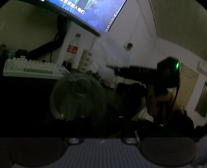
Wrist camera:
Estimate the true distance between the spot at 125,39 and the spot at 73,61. Roughly 83.1 centimetres.
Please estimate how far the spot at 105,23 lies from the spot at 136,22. Roughly 100.1 centimetres.
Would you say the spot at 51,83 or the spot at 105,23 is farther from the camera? The spot at 105,23.
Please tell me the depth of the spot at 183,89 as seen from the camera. Roughly 197.0 centimetres.
